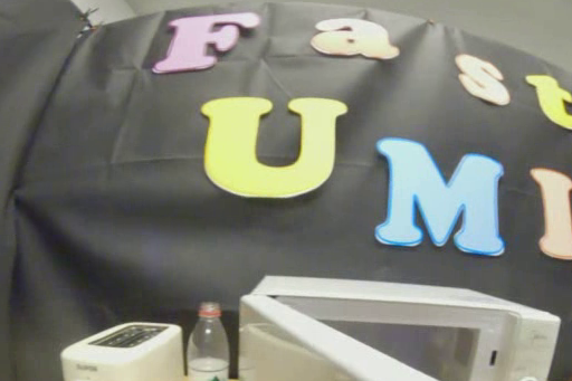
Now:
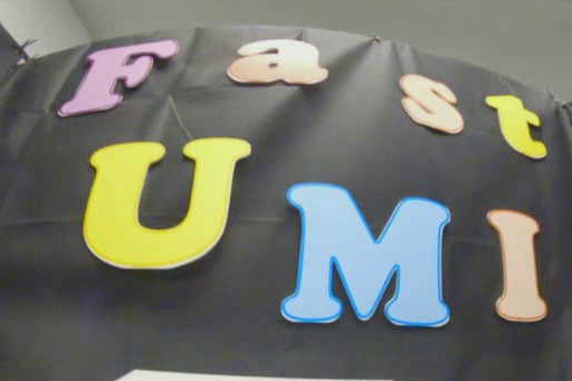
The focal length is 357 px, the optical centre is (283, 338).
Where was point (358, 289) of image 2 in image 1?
[434, 222]
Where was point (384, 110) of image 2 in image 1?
[445, 82]
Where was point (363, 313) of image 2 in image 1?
[438, 240]
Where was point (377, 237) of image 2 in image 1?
[447, 182]
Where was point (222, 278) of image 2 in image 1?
[326, 209]
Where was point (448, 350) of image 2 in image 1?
[503, 276]
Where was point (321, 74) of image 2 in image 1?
[393, 51]
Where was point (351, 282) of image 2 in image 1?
[428, 215]
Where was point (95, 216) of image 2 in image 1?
[215, 155]
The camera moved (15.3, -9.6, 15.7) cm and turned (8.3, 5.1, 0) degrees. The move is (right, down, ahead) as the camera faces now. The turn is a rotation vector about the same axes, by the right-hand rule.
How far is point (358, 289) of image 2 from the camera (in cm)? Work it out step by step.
In image 1: (434, 222)
Lens distortion: too large to triangulate
Estimated depth ≈ 70.0 cm
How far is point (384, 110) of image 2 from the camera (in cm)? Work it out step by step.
In image 1: (445, 82)
Lens distortion: too large to triangulate
Estimated depth ≈ 69.8 cm
